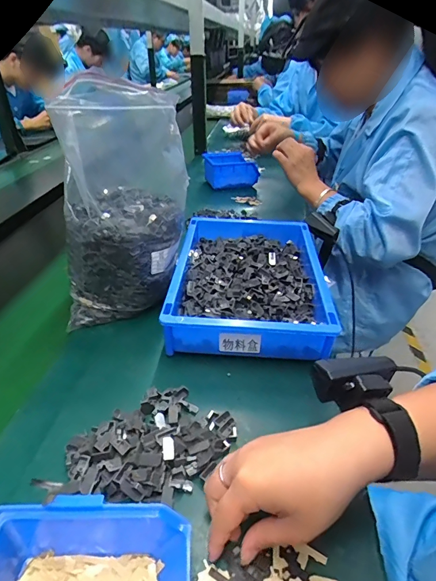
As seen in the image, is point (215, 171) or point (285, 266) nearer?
point (285, 266)

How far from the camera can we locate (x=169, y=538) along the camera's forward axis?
287 mm

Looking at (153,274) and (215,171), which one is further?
(215,171)

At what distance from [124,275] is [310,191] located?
45.0 centimetres

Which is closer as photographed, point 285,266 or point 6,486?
point 6,486

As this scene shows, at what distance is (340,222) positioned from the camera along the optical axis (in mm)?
696

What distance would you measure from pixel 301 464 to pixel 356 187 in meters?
0.593

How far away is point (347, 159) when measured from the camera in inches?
34.04

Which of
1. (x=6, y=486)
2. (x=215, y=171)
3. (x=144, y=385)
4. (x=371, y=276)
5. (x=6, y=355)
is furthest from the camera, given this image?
(x=215, y=171)

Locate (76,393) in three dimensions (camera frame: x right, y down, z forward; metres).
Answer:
(-0.165, 0.120, 0.437)

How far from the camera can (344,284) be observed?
2.769ft

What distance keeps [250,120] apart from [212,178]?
48.3 centimetres

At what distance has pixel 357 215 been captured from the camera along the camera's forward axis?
678mm

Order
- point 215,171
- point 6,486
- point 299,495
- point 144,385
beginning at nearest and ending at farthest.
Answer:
point 299,495 → point 6,486 → point 144,385 → point 215,171

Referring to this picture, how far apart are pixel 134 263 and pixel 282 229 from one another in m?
0.309

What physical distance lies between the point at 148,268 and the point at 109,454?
235 millimetres

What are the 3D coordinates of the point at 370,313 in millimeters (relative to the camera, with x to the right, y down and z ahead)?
(350, 52, 863)

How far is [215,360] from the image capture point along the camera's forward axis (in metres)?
0.472

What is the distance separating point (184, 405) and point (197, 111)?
1.100m

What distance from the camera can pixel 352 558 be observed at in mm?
292

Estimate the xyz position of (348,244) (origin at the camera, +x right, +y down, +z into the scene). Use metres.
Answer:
(0.240, -0.084, 0.687)

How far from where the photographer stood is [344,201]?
0.731m

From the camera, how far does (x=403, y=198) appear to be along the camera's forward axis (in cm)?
63.9
